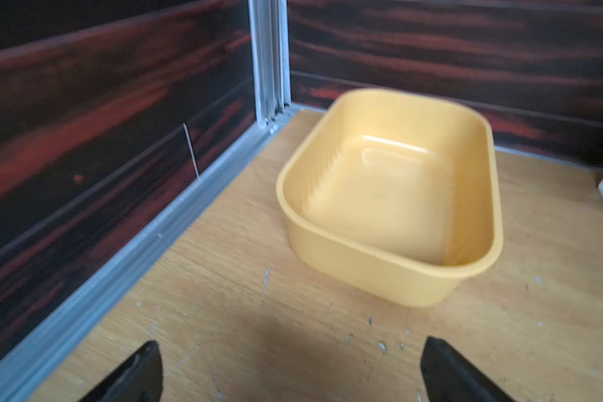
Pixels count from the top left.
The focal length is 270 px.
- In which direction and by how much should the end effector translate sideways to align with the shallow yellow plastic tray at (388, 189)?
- right 0.117 meters
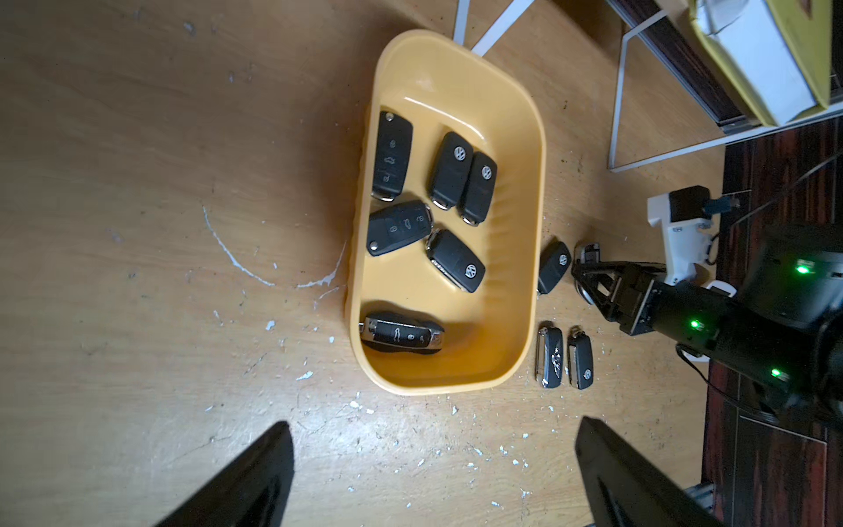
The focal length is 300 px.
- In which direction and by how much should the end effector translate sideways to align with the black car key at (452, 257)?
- right 0.020 meters
